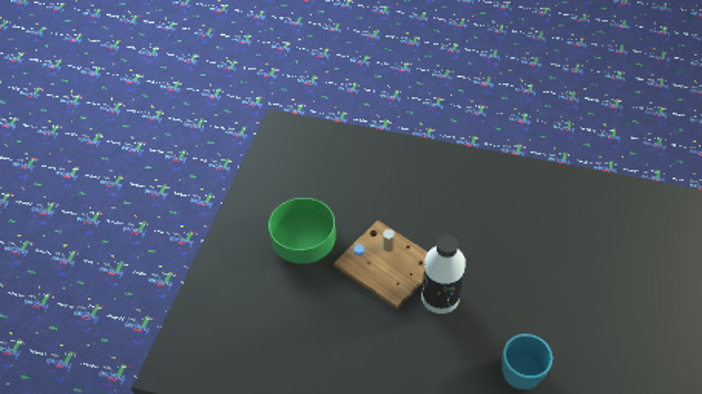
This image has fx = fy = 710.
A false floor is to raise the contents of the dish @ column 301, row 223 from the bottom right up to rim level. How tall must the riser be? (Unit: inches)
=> approx. 1.4 inches
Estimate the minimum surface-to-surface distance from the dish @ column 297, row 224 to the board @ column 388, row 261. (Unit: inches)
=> approx. 0.9 inches
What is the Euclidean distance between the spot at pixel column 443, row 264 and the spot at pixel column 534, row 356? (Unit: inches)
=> approx. 7.8 inches
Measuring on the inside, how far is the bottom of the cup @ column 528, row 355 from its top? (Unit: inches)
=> approx. 1.9 inches
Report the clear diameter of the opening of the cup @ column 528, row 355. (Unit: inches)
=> approx. 2.5 inches
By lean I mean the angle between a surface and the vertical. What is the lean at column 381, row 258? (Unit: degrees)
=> approx. 88°
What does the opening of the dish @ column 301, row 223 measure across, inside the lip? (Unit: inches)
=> approx. 4.1 inches
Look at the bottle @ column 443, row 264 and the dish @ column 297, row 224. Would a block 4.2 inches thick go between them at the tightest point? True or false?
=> true
